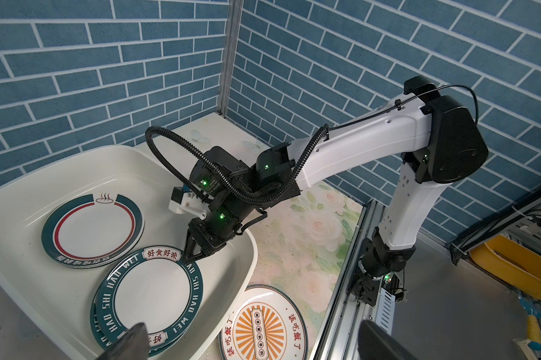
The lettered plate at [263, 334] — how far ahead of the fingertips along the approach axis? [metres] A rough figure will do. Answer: 0.21
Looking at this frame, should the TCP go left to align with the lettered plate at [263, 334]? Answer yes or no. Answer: no
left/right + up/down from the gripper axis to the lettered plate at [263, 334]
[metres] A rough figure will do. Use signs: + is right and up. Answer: 0.03, -0.32
